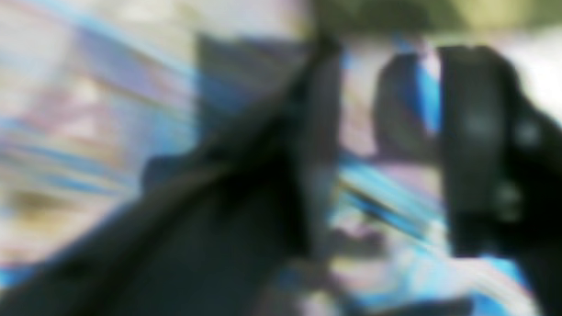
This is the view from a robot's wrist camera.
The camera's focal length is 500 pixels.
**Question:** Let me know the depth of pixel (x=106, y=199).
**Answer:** 16.1 cm

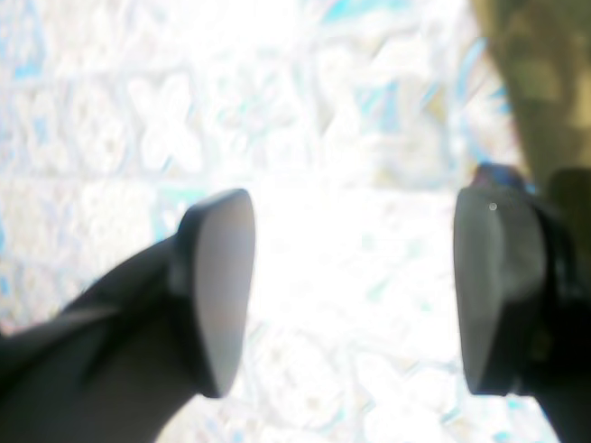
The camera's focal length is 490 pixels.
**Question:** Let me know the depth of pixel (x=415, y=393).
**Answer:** 27.1 cm

